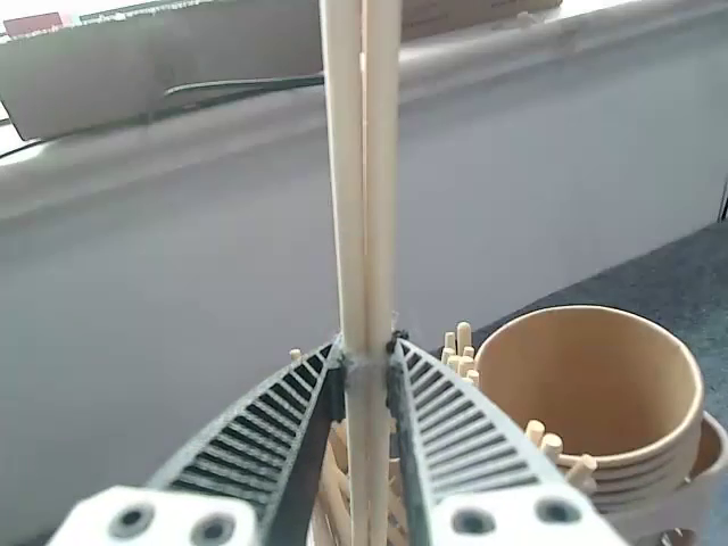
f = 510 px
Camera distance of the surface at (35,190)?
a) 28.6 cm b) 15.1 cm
a
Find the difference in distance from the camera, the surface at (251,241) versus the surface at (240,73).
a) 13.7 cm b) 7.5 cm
b
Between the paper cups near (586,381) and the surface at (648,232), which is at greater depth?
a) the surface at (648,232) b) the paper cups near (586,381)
a
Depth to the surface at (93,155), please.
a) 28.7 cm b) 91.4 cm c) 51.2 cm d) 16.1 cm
a
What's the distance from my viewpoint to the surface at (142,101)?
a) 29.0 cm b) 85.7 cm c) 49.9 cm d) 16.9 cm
a
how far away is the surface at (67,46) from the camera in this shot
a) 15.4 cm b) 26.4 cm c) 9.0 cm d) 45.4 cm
b
